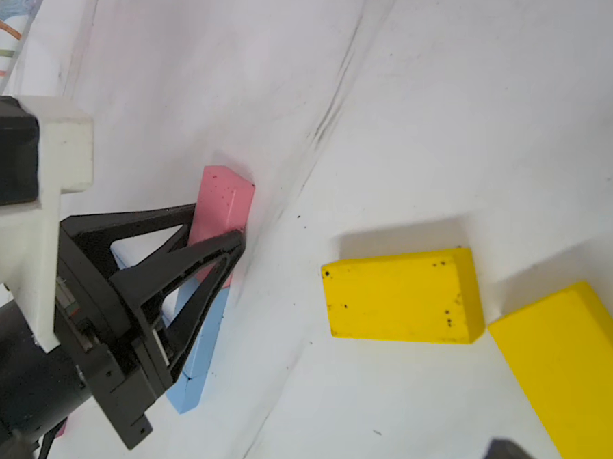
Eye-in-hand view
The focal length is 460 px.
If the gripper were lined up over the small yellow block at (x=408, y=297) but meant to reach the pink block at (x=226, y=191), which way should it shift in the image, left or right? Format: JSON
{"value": "left"}

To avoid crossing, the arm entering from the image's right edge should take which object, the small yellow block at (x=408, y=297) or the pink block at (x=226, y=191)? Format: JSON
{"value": "the small yellow block"}

